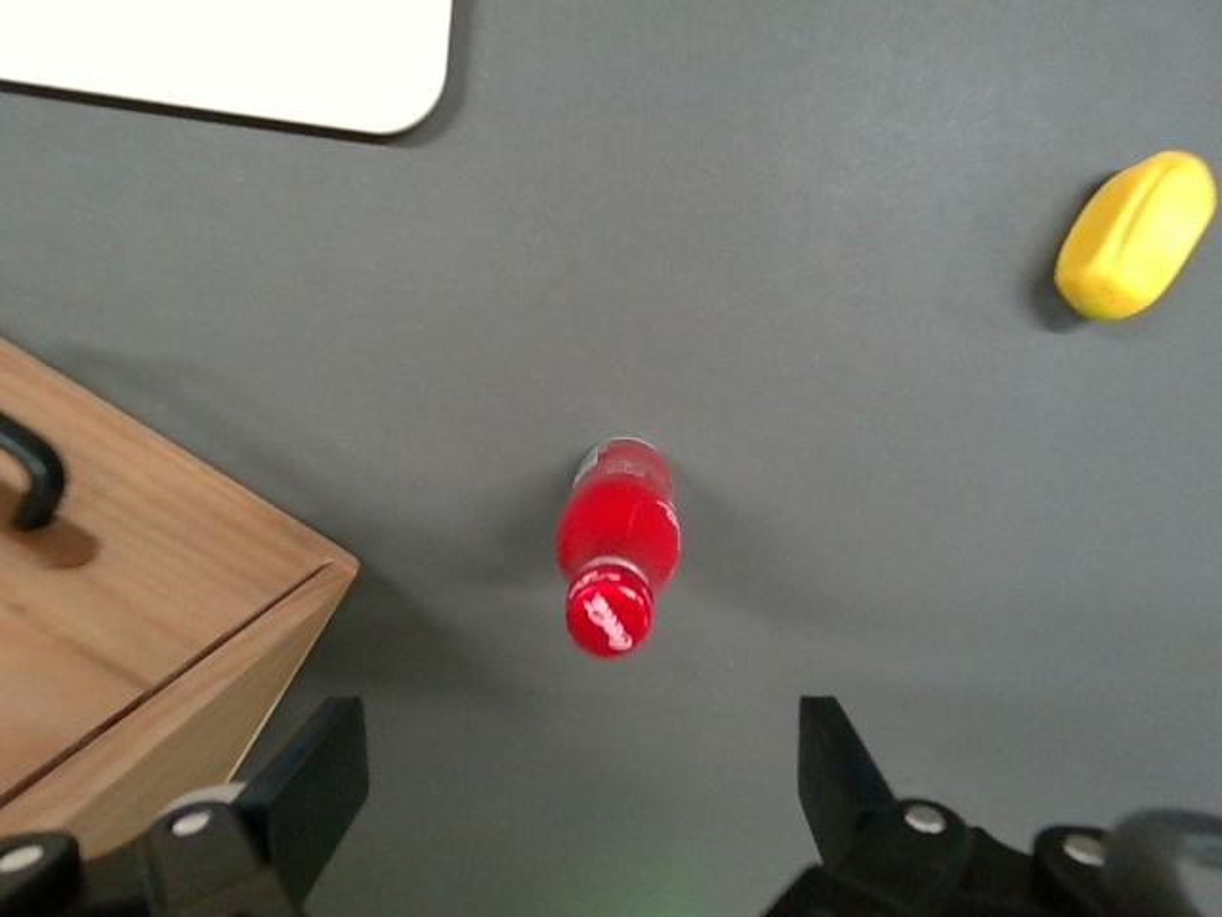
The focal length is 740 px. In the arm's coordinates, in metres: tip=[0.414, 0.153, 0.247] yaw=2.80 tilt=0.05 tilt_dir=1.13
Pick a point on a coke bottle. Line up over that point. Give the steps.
Coke bottle: pixel (615, 545)
Spot straight below the gripper: (591, 583)
Offset right in the picture ≈ 0.007 m
Offset up in the picture ≈ 0.001 m
Picture right, in the arm's axes = (cos(yaw), sin(yaw)) = (cos(2.80), sin(2.80)) = (-0.942, 0.335)
Picture up, in the arm's axes = (-sin(yaw), cos(yaw)) = (-0.335, -0.942)
Move = offset right * picture right + offset up * picture up = 0.007 * (-0.942, 0.335) + 0.001 * (-0.335, -0.942) = (-0.007, 0.001) m
New position = tip + move = (0.414, 0.153) + (-0.007, 0.001) = (0.407, 0.154) m
Distance to move = sqrt((-0.007)^2 + 0.001^2) = 0.007 m
Already lined up (within 0.02 m)? 0.007 < 0.02, so yes
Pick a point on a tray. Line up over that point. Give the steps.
Tray: pixel (230, 48)
Spot straight below the gripper: (591, 583)
Offset right in the picture ≈ -0.184 m
Offset up in the picture ≈ 0.222 m
Picture right, in the arm's axes = (cos(yaw), sin(yaw)) = (cos(2.80), sin(2.80)) = (-0.942, 0.335)
Picture up, in the arm's axes = (-sin(yaw), cos(yaw)) = (-0.335, -0.942)
Move = offset right * picture right + offset up * picture up = -0.184 * (-0.942, 0.335) + 0.222 * (-0.335, -0.942) = (0.099, -0.271) m
New position = tip + move = (0.414, 0.153) + (0.099, -0.271) = (0.513, -0.118) m
Distance to move = sqrt(0.099^2 + (-0.271)^2) = 0.289 m
Already lined up (within 0.02 m)? 0.289 >= 0.02, so no
